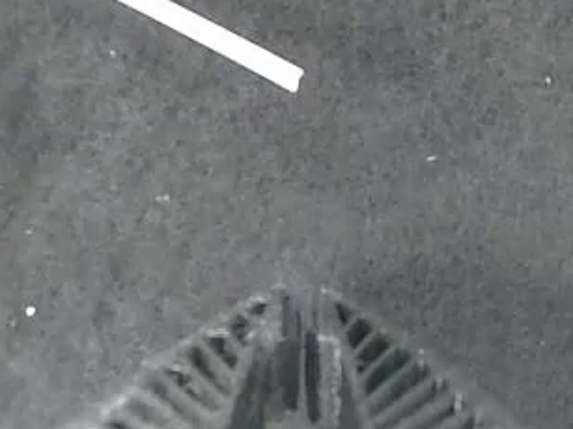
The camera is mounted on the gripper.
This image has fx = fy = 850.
Work out how far point <495, 124> is from the camera's viewpoint.
approximately 13.8 cm
Work out how far point <480, 250> is from the camera's viewpoint.
approximately 13.8 cm
Work out how far point <493, 92> is from the camera's viewpoint.
approximately 13.8 cm
Work out how far point <555, 288> is from the camera's viewpoint.
approximately 13.7 cm
Work out how far point <90, 306> is from the camera's viewpoint.
approximately 14.3 cm
Work out how far point <34, 329> is from the camera's viewpoint.
approximately 14.4 cm
